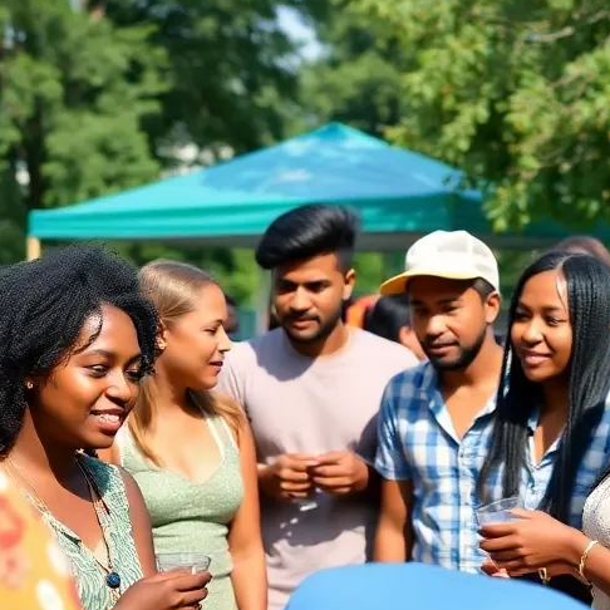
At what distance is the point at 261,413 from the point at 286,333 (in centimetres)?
37

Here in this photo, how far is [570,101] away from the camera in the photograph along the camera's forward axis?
43.3 ft

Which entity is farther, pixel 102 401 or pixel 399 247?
pixel 399 247

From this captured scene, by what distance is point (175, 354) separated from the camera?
526 cm

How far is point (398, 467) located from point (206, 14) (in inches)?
1083

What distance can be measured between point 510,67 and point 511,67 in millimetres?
13

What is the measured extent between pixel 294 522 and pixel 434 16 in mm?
8711

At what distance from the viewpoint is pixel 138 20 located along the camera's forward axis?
3200 centimetres

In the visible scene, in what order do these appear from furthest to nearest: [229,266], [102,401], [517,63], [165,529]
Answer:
1. [229,266]
2. [517,63]
3. [165,529]
4. [102,401]

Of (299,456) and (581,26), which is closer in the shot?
(299,456)

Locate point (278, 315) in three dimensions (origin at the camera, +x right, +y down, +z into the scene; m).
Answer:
(-0.10, 0.04, 6.08)

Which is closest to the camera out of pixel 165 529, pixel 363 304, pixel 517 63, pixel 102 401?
pixel 102 401

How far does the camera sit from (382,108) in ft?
148

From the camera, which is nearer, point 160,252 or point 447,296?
point 447,296

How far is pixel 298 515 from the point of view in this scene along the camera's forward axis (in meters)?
5.78

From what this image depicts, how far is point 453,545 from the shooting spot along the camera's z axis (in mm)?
5116

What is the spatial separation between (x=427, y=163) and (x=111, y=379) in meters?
10.6

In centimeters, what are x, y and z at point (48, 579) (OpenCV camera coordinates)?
(-26, 28, 159)

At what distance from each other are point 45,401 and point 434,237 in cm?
242

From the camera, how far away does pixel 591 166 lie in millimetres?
12724

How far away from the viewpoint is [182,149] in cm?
3293

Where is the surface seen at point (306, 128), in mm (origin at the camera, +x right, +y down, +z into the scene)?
(48, -4139, 37323)

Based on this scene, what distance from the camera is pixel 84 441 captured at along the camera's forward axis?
355 centimetres
